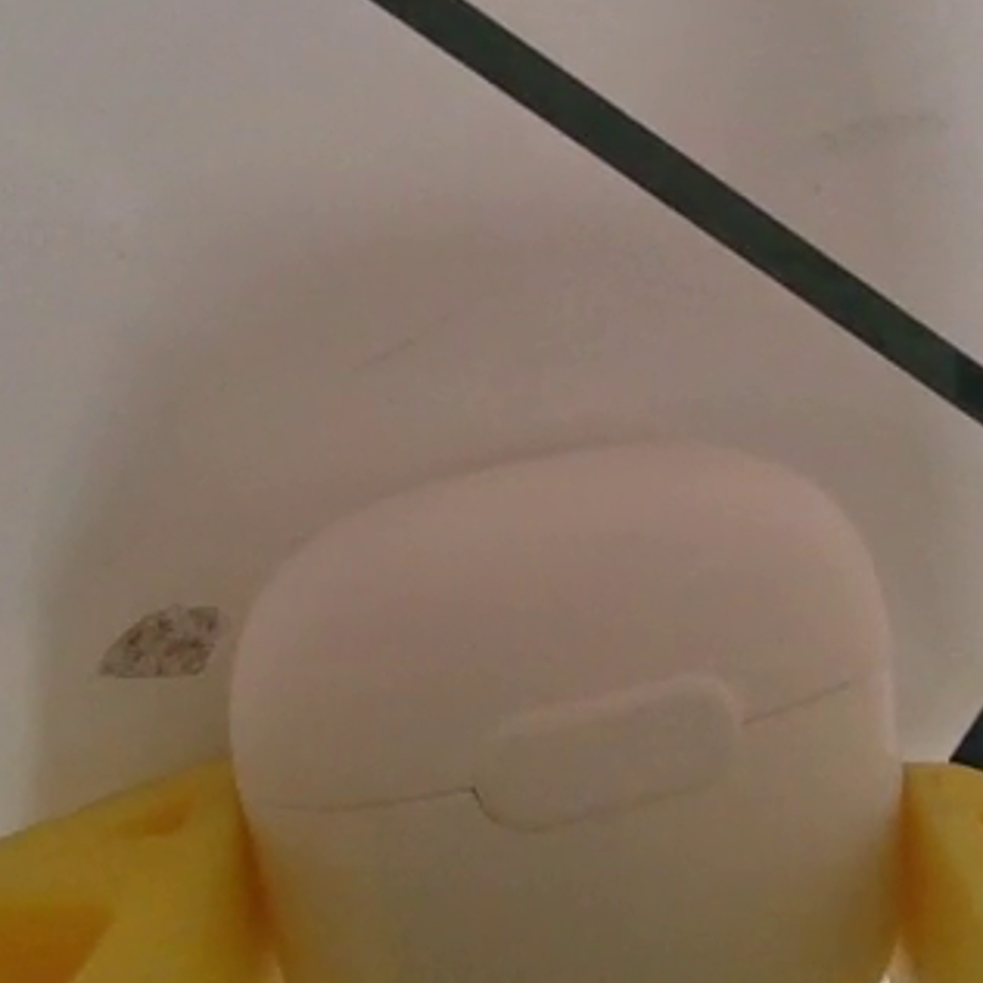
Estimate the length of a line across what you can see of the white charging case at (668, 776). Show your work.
Physical size ≈ 4.3 cm
Edge pixels: (244, 806), (898, 760)
Size in pixels = √((898 − 244)² + (806 − 760)²) = 656 px
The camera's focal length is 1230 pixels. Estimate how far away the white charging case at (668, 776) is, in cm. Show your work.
Distance from the camera = focal length × physical size / size in pixels = 1230 × 4.3 / 656 = 8.1 cm
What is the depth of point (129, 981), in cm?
6.2
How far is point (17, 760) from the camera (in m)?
0.090
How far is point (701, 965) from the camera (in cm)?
7.7
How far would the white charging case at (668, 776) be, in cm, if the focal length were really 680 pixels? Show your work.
Distance from the camera = focal length × physical size / size in pixels = 680 × 4.3 / 656 = 4.5 cm
